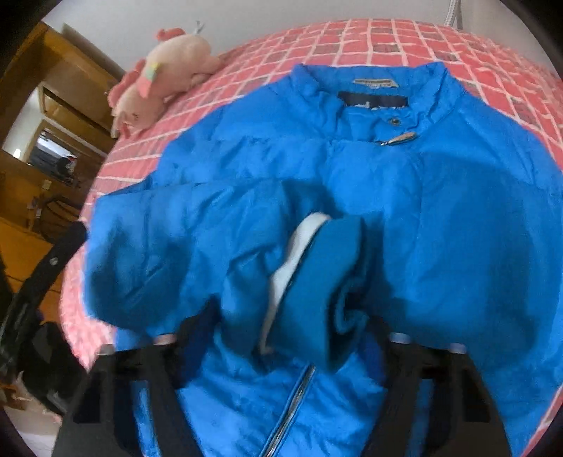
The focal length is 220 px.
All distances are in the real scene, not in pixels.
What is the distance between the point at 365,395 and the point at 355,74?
0.898 feet

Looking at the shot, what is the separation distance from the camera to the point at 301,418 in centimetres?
9.6

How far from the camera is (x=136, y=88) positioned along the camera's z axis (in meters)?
0.308

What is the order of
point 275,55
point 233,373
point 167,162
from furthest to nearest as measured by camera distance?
1. point 275,55
2. point 167,162
3. point 233,373

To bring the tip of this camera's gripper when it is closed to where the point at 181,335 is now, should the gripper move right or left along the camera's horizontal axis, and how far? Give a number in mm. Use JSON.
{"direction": "left", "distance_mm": 41}

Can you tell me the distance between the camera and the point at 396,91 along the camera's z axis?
143 millimetres

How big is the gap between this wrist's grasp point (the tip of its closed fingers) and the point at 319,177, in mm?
79

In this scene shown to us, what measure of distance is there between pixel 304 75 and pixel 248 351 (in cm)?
24.3

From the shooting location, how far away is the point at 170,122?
0.346 metres

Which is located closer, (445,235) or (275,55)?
(445,235)

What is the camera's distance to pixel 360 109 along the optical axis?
14.9cm

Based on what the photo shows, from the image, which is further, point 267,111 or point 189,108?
point 189,108

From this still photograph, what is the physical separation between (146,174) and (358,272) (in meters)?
0.358

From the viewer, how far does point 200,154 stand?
18.3cm

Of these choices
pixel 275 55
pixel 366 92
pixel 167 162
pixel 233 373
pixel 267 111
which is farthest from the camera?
pixel 275 55

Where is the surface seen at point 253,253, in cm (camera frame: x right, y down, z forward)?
(-1.3, 0.7, 9.9)

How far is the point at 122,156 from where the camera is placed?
0.428 metres

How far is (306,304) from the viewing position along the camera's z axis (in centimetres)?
9.0

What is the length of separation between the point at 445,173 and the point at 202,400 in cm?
23.2

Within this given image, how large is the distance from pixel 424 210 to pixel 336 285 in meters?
0.073

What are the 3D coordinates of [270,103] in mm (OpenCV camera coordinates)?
(-11, -135, 185)

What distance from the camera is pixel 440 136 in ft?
0.377

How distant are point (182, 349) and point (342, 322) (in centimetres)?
6.5

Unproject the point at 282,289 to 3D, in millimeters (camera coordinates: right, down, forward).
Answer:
(1, 23, 97)

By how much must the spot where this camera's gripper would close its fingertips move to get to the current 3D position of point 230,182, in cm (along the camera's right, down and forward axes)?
(-3.3, -7.2, 0.3)

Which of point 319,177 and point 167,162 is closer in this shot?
point 319,177

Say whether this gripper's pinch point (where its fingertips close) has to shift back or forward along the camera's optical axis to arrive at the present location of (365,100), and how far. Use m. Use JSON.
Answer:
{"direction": "forward", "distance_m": 0.024}
